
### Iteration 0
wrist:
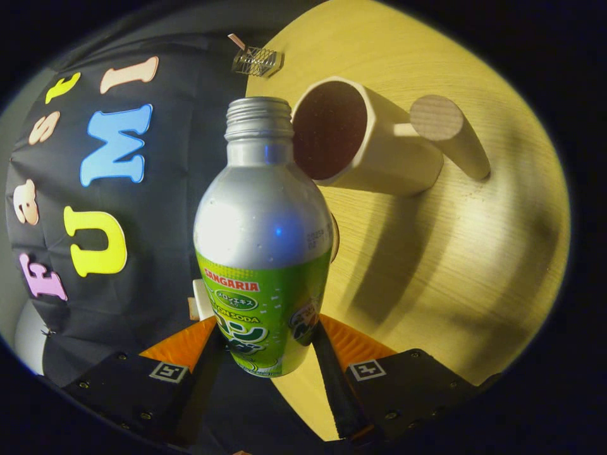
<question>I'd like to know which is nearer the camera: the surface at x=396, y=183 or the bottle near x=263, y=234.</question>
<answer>The bottle near x=263, y=234</answer>
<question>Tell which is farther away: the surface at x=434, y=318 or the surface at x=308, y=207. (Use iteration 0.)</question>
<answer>The surface at x=434, y=318</answer>

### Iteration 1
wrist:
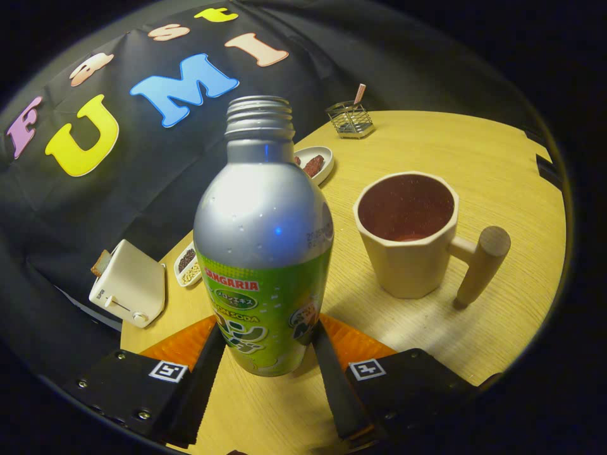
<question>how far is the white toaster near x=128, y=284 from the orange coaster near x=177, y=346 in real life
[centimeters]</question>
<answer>31.2cm</answer>

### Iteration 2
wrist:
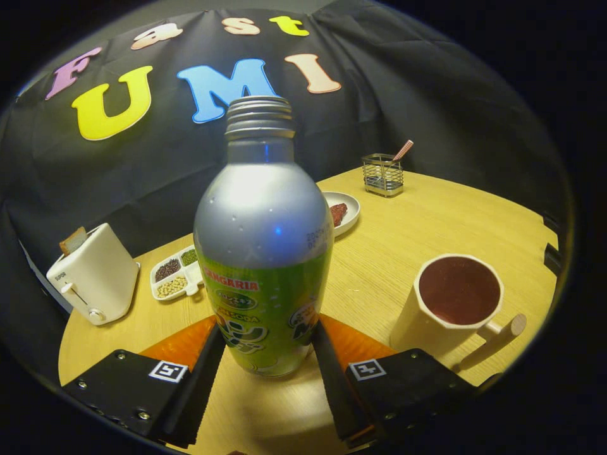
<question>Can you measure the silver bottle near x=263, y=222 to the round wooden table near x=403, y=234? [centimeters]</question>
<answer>32.0cm</answer>
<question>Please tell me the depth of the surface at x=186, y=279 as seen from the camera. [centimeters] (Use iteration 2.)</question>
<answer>29.2cm</answer>
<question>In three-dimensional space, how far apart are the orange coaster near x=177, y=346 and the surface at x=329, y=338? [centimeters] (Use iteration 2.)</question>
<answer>8.7cm</answer>

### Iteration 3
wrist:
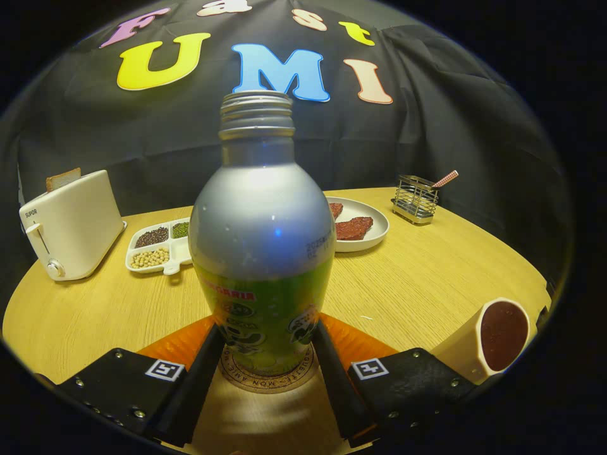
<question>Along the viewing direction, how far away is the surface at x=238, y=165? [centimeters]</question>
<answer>7.2cm</answer>
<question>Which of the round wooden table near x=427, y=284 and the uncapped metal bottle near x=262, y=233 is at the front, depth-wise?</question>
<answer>The uncapped metal bottle</answer>
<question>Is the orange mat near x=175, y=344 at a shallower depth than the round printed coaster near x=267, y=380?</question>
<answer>Yes</answer>
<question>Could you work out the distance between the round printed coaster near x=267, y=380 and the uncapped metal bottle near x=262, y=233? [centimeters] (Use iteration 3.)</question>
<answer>13.2cm</answer>
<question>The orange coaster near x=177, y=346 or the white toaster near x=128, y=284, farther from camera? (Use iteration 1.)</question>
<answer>The white toaster</answer>
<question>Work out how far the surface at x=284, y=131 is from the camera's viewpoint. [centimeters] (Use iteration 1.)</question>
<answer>7.5cm</answer>
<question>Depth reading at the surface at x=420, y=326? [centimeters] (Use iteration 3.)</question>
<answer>16.5cm</answer>
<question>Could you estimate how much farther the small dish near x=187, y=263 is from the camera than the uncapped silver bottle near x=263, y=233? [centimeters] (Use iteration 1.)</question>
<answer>31.6cm</answer>
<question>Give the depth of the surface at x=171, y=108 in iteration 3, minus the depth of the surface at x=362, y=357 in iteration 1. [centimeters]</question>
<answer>29.7cm</answer>
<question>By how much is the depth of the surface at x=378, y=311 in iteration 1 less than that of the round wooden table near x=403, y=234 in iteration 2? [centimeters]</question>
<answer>15.4cm</answer>
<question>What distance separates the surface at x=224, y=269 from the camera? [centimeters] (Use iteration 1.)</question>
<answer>7.3cm</answer>
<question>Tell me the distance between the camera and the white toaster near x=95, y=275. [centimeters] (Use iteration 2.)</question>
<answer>18.4cm</answer>
